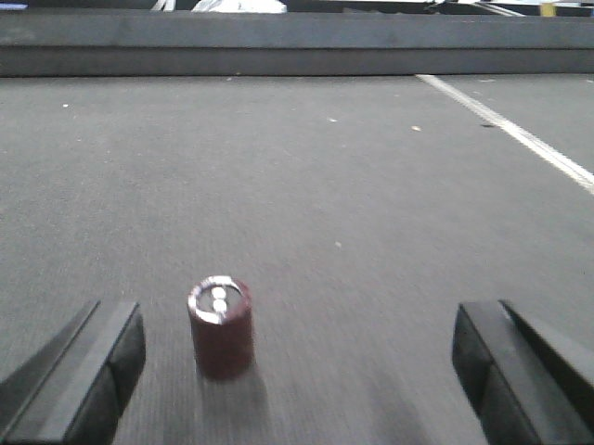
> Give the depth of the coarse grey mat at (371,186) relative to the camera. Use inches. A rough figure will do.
16 inches
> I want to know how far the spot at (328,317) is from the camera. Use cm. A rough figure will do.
27 centimeters
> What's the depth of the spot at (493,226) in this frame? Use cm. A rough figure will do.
37 centimeters
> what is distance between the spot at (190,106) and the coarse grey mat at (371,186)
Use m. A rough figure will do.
0.25 meters
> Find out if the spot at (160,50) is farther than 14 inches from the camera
yes
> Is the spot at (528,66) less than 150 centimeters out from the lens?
yes
